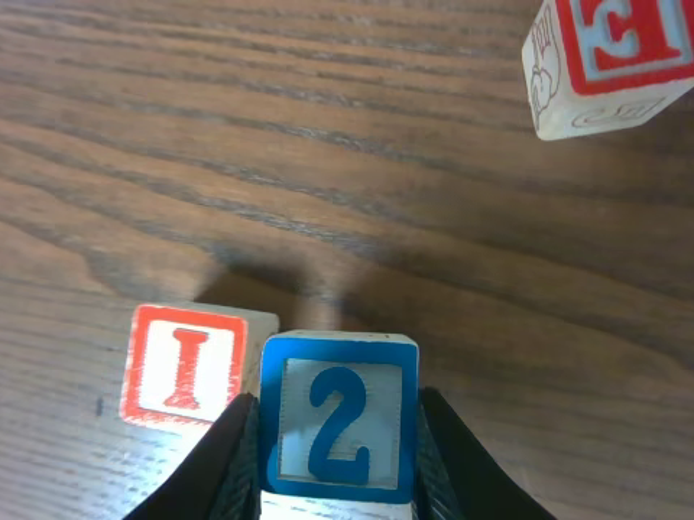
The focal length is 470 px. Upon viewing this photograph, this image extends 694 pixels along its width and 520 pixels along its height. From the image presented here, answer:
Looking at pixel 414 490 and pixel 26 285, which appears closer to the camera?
pixel 414 490

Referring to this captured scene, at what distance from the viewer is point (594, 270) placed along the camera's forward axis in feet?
0.434

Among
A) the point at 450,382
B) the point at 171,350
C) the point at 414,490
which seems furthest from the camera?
the point at 450,382

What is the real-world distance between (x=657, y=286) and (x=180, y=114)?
0.151m

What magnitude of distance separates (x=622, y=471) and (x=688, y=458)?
1.7cm

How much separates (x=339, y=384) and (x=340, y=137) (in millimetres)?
85

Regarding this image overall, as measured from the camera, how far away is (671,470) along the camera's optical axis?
0.412 ft

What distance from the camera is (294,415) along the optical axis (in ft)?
0.277

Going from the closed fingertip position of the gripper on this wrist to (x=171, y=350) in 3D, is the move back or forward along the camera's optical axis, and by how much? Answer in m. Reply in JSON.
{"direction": "forward", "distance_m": 0.019}

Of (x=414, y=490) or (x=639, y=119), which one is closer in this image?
(x=414, y=490)

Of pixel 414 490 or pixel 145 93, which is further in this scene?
pixel 145 93

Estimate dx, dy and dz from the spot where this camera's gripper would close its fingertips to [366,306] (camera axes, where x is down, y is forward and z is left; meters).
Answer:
(-0.021, 0.044, -0.010)

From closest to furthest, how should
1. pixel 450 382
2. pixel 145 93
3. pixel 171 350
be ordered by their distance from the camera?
1. pixel 171 350
2. pixel 450 382
3. pixel 145 93

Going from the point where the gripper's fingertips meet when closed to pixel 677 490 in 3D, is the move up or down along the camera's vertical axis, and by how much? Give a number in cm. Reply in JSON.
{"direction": "down", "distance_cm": 2.6}

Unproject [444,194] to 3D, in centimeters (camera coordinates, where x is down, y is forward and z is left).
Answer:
(-1.9, 13.9, -2.9)

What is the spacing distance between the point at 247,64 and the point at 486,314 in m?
0.108

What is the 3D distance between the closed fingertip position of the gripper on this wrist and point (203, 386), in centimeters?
3.5

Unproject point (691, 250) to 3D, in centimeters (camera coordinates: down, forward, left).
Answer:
(-0.3, 13.0, -9.3)

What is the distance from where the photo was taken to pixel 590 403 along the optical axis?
12.9cm

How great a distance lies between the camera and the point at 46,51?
0.527 ft

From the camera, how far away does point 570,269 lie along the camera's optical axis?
133 millimetres

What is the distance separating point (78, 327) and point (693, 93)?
197 millimetres

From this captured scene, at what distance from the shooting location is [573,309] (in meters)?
0.132

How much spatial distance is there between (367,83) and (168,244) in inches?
3.19

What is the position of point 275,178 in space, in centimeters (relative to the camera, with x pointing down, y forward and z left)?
(-2.6, 14.6, 2.2)

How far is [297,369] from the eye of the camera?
0.280ft

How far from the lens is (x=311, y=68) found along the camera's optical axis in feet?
0.485
